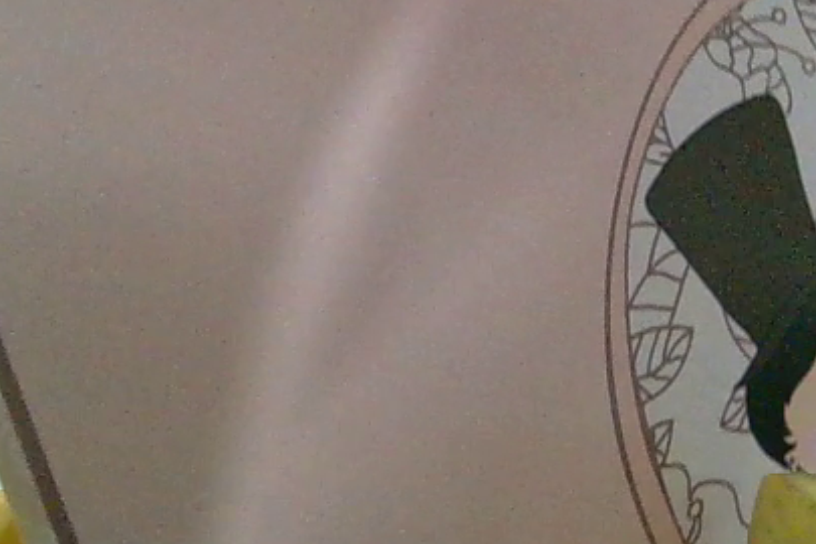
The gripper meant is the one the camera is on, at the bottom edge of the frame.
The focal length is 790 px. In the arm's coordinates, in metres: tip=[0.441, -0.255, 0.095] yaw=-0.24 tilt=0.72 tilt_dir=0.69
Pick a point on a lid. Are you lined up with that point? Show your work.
Lid: pixel (357, 353)
Where the gripper would land if it went straight down: (419, 520)
Gap right in the image ≈ -0.013 m
Gap up in the image ≈ 0.020 m
Image right, in the arm's axes = (cos(yaw), sin(yaw)) = (cos(-0.24), sin(-0.24)) = (0.971, -0.238)
Image up, in the arm's axes = (-sin(yaw), cos(yaw)) = (0.238, 0.971)
Move = gap right × image right + gap up × image up = -0.013 × (0.971, -0.238) + 0.020 × (0.238, 0.971) = (-0.008, 0.023) m
Target = tip + move = (0.441, -0.255) + (-0.008, 0.023) = (0.433, -0.232) m
Distance to move = √((-0.008)² + 0.023²) = 0.024 m
Lined up (within 0.02 m)? 0.024 ≥ 0.02, so no
